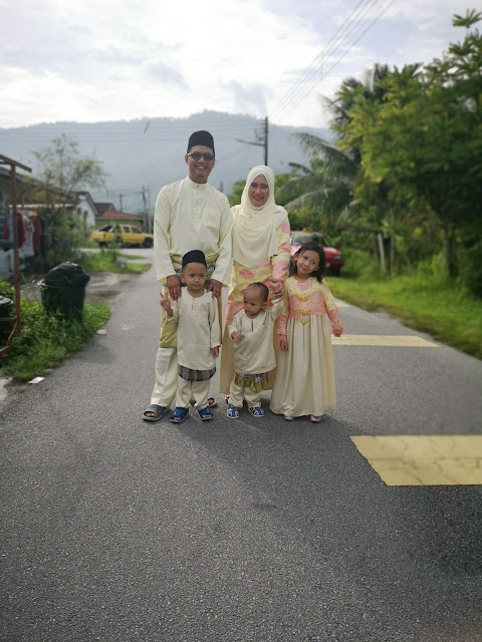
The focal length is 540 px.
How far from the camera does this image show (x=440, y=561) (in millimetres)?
2633

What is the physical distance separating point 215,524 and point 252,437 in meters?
1.23

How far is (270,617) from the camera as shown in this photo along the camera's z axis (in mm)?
2225

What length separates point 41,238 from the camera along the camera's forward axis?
1719 centimetres

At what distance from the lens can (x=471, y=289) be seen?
36.9 ft

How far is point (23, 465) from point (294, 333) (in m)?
2.25

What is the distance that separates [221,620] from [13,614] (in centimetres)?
85

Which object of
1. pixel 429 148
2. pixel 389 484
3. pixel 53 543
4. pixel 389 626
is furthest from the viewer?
pixel 429 148

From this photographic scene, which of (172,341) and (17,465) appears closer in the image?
(17,465)

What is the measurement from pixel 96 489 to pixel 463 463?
93.5 inches

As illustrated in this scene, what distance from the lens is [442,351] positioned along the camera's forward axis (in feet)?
23.7

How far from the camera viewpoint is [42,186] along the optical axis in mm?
17422

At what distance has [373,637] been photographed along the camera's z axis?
2.13 m

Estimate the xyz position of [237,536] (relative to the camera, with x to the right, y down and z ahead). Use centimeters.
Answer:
(-2, 111, 279)

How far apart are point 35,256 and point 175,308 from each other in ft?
45.9

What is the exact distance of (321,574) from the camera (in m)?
2.49

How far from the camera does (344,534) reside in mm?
2826

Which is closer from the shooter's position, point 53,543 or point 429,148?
point 53,543

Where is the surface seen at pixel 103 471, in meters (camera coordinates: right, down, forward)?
(-0.88, 0.97, 3.47)

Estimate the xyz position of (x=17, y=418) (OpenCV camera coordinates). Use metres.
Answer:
(-1.82, 0.80, 4.38)

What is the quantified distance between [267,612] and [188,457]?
1.54 metres

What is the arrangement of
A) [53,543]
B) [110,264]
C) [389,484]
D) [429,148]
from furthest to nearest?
[110,264], [429,148], [389,484], [53,543]

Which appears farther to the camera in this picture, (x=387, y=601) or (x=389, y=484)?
(x=389, y=484)
